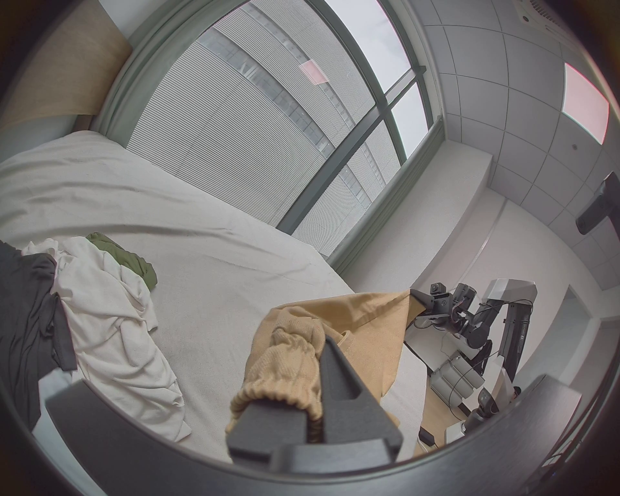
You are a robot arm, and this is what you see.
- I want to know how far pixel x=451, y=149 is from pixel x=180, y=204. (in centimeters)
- 316.4 cm
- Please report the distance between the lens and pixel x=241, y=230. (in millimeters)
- 792 mm
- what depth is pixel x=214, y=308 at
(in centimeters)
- 32.2 cm
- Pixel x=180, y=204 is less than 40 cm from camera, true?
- No
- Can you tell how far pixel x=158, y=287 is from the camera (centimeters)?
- 25.4 cm
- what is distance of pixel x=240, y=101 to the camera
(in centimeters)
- 80.9 cm
